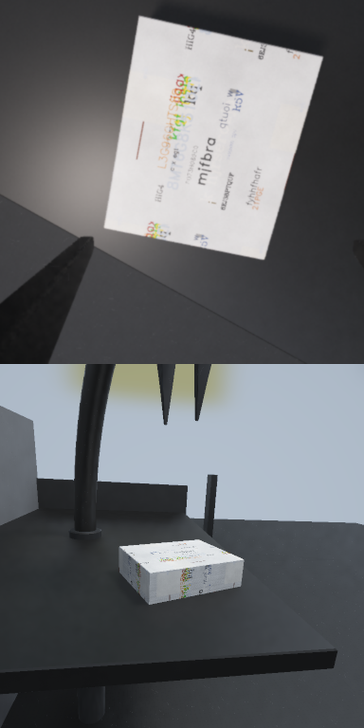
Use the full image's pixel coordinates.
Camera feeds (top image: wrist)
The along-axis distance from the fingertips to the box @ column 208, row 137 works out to 22.3 cm.
